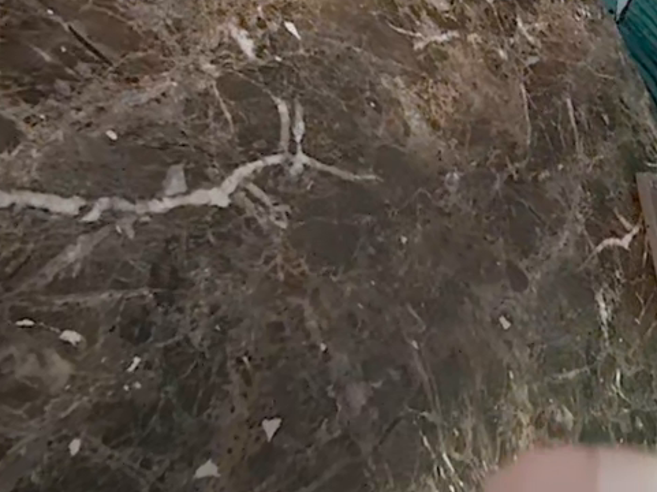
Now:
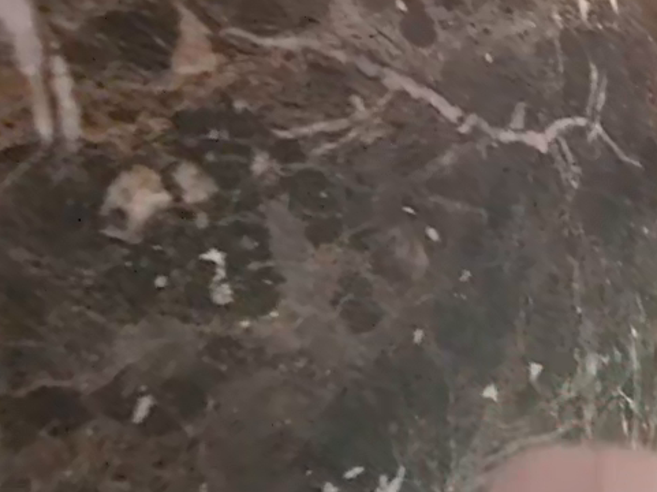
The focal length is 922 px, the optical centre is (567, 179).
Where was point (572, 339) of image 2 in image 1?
[321, 379]
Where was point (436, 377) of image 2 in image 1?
[116, 480]
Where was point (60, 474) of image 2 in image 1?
out of view
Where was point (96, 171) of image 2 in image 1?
out of view
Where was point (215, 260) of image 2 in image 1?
out of view
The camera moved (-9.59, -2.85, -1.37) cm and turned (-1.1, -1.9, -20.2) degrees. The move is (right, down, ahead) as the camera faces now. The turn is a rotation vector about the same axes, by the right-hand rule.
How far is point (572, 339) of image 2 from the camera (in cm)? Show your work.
Same point in image 1: (321, 379)
Lens distortion: small, but non-square pixels can throw off triangulation
Depth ≈ 34.8 cm
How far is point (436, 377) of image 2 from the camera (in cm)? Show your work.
Same point in image 1: (116, 480)
Lens distortion: small, but non-square pixels can throw off triangulation
Depth ≈ 27.4 cm
